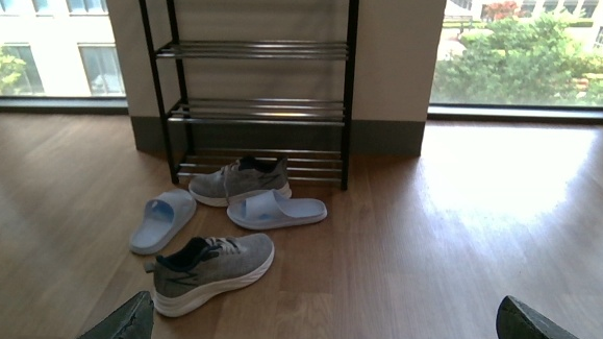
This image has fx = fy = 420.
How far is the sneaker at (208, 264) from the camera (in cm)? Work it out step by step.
Real size ≈ 11.7 cm
Edge pixels: (196, 237), (221, 292)
Size in pixels = √((221 - 196)² + (292 - 237)²) = 60 px
Distance = focal length × real size / size in pixels = 420 × 11.7 / 60 = 81.9 cm
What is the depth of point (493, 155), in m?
1.357
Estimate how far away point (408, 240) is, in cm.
97.5
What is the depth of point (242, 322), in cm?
77.1
